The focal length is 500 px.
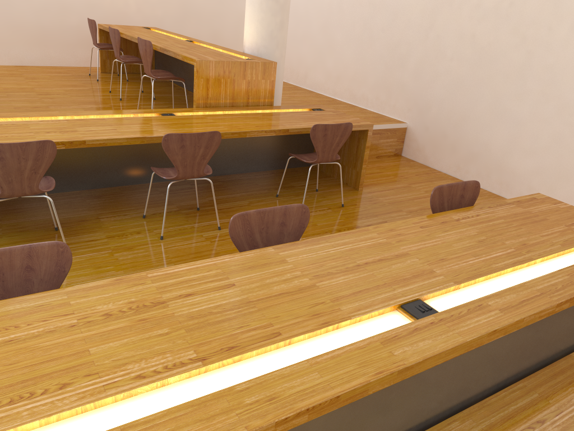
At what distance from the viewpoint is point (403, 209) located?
412 centimetres

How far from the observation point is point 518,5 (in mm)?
4300

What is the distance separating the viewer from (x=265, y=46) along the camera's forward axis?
187 inches

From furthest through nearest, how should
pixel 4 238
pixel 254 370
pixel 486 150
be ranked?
1. pixel 486 150
2. pixel 4 238
3. pixel 254 370

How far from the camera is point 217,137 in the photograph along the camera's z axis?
315 cm

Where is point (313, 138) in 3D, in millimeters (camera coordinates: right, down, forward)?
(190, -558, 3626)

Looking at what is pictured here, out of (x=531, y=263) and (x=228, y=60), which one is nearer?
(x=531, y=263)

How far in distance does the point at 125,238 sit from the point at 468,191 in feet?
6.87

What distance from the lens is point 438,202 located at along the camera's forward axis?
2567mm

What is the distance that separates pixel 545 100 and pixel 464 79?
856 mm

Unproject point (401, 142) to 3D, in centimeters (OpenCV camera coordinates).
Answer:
(128, -82, 559)

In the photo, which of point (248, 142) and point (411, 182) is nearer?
point (248, 142)

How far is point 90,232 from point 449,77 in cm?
372

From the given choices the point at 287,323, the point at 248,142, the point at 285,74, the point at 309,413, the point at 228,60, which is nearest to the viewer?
the point at 309,413

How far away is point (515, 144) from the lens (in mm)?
4498

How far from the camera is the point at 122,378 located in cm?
121

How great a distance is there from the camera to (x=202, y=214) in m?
3.63

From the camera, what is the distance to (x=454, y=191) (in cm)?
263

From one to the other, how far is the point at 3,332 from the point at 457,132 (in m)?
4.58

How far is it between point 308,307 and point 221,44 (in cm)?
705

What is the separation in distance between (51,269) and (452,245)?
1.55 m

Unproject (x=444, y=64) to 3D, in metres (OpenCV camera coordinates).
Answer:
(1.59, -1.53, 5.03)

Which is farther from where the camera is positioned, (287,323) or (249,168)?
(249,168)
